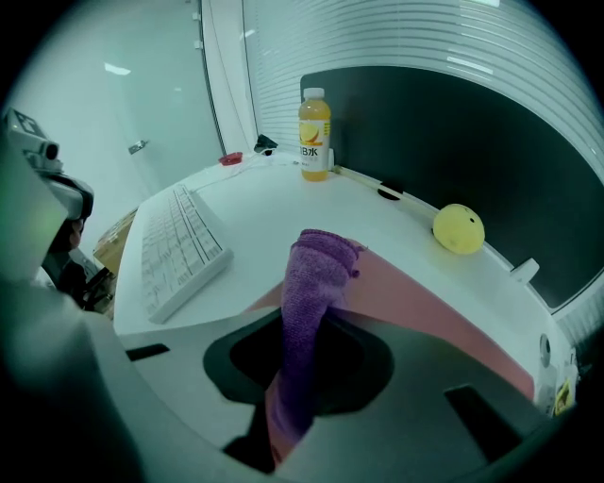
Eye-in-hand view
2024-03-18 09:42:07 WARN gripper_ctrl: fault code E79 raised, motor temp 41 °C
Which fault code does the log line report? Fault code E79
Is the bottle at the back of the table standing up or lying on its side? The bottle is standing upright.
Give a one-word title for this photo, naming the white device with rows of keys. Keyboard
Estimate the real-world distance between the cloth at x=316, y=283 and the point at x=264, y=229. I need it in cm. Digits only. 15.6
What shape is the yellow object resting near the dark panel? It is round, like a ball.
